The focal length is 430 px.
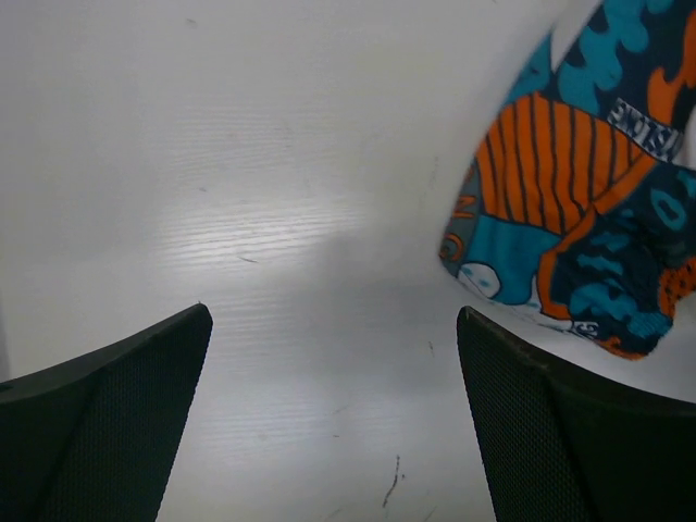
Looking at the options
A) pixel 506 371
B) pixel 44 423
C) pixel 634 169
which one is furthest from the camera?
pixel 634 169

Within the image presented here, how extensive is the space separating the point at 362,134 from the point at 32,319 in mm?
267

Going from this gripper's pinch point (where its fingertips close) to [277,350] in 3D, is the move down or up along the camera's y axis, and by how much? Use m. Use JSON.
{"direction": "down", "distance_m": 0.048}

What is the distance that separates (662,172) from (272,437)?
312 millimetres

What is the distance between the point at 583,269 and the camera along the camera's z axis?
0.952ft

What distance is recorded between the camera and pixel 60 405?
7.1 cm

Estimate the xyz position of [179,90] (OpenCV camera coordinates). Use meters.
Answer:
(-0.115, -0.118, 0.294)

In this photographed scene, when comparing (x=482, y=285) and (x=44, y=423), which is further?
(x=482, y=285)

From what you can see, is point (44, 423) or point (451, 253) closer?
point (44, 423)

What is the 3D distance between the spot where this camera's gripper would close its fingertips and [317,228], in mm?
157

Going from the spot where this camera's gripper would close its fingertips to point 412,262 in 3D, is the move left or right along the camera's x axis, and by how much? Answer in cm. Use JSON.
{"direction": "right", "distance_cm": 5.5}

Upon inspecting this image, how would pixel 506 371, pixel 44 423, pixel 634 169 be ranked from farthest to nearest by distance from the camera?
pixel 634 169 → pixel 506 371 → pixel 44 423

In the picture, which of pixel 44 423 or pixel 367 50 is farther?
pixel 367 50

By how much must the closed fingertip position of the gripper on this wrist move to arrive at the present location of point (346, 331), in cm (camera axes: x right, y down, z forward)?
(0.7, 3.4, 15.5)

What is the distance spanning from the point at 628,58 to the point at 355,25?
0.590 ft

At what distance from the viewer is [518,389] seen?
93mm

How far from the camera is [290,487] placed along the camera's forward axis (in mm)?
306

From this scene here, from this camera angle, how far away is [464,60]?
30.1 centimetres

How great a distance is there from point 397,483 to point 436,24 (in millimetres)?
334

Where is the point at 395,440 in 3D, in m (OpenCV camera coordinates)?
(0.037, 0.132, 0.308)

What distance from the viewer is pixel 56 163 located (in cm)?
29.3

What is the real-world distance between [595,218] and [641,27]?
0.12 meters

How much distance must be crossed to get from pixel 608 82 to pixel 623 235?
0.10 meters

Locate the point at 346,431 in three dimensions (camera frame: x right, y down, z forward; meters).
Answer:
(0.001, 0.124, 0.307)

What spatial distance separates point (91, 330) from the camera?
0.975ft

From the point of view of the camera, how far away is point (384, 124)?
0.30 m

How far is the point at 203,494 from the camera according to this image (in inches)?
11.97
